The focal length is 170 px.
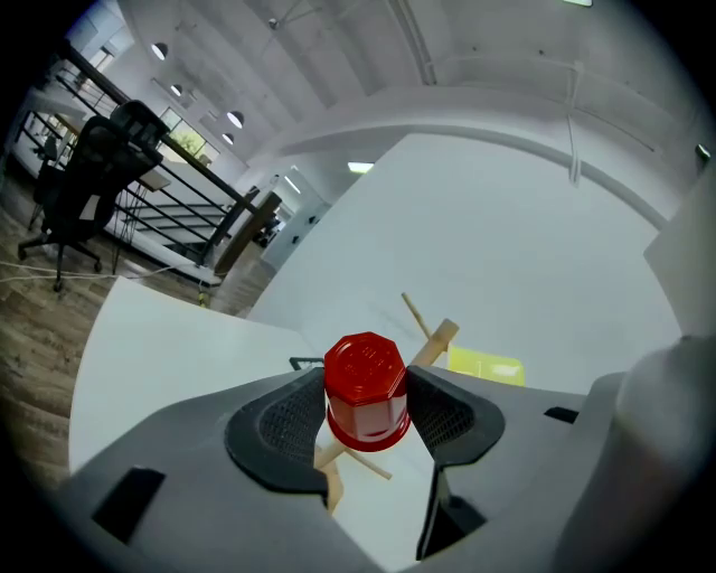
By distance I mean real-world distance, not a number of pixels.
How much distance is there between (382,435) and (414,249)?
1.907 ft

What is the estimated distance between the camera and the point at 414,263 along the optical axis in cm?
57.1

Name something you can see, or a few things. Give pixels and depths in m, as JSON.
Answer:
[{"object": "red cup", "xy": [366, 391], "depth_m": 0.078}]

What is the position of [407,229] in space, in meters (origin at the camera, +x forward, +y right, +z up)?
(0.636, 0.183, 0.218)

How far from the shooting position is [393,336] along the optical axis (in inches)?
20.10

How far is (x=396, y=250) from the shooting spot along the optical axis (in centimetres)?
62.3

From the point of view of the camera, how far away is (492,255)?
0.46 m

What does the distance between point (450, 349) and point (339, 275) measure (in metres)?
0.58

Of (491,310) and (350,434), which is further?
(491,310)

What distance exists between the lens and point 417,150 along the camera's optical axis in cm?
82.4

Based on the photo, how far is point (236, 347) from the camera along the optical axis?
34.9 centimetres

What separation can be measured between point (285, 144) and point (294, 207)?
1.91 m

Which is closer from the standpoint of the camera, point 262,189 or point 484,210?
point 484,210

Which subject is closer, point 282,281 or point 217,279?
point 282,281

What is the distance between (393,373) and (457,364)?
9.5 centimetres

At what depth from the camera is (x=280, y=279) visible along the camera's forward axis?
873 mm

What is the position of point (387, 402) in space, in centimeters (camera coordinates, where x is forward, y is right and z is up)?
(7.6, 1.3, -5.9)

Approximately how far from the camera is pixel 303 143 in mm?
1937
